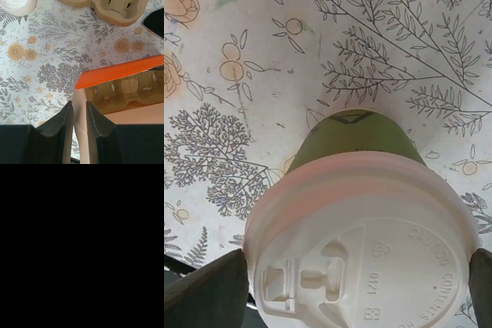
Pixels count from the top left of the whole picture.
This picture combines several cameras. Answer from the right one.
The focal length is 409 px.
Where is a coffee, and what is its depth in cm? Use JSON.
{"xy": [360, 260], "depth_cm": 13.7}
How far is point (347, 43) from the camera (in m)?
0.22
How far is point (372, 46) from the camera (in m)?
0.22
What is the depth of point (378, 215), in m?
0.13
